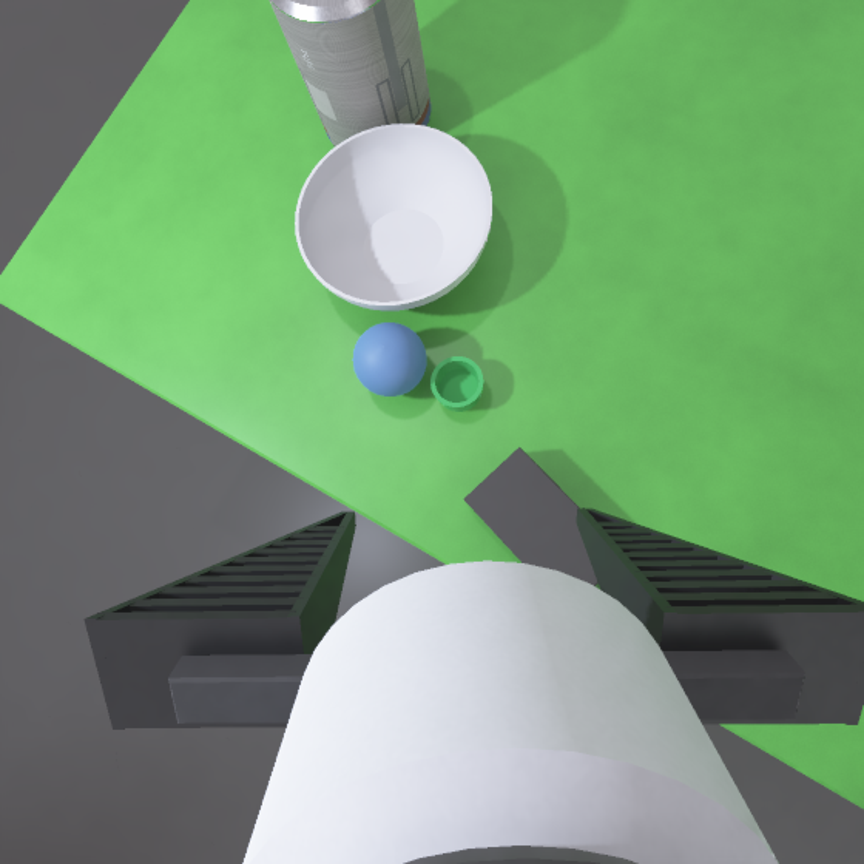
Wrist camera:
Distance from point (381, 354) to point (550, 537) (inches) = 5.2 in
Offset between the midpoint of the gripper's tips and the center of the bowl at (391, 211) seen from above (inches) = 7.4 in
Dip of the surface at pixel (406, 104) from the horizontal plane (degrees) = 90 deg
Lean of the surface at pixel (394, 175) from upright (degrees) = 47 deg
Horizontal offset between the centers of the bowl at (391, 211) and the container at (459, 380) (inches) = 4.0 in
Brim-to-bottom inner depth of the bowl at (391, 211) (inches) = 1.5 in
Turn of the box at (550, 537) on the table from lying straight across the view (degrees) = 48 deg
